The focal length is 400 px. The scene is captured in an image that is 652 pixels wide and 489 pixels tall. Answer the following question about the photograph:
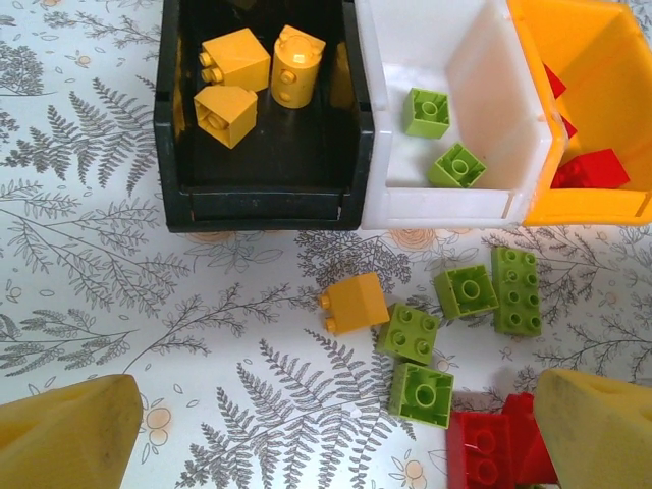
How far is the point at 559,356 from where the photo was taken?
0.947ft

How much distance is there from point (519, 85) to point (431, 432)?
240mm

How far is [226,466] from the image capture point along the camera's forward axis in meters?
0.224

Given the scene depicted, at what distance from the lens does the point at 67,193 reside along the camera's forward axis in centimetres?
26.0

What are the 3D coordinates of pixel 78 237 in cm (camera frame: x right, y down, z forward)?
(-16.0, -0.5, 25.2)

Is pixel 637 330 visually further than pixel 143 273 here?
Yes

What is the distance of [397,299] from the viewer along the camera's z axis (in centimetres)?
28.0

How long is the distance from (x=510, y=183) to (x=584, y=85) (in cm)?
16.6

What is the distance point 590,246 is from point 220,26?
34.5 cm

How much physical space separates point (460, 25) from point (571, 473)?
33.1 cm

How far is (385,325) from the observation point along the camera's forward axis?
258 millimetres

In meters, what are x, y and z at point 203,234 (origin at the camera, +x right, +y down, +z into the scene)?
(-0.085, -0.007, 0.268)

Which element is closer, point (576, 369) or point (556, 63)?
point (576, 369)

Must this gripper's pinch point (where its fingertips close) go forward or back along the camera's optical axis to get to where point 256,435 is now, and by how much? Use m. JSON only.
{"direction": "forward", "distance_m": 0.138}

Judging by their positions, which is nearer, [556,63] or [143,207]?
[143,207]

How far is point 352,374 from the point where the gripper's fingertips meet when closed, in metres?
0.170

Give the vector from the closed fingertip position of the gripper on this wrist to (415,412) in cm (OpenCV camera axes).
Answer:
(5.0, 6.6, 14.3)

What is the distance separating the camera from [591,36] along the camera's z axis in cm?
34.1

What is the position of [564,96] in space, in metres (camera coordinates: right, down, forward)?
(0.227, -0.143, 0.378)

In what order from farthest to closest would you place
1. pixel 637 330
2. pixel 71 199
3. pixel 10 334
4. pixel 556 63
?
pixel 556 63 > pixel 637 330 > pixel 71 199 > pixel 10 334

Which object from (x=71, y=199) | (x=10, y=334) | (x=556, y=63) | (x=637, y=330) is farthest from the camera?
(x=556, y=63)

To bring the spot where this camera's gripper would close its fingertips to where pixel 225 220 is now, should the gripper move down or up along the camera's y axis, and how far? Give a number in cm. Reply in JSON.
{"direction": "up", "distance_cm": 4.9}

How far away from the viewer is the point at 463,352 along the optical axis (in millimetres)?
275

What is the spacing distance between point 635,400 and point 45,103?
356mm

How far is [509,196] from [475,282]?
0.065 metres

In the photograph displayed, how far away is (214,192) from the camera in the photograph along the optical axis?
0.761ft

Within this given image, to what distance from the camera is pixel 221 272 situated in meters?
0.262
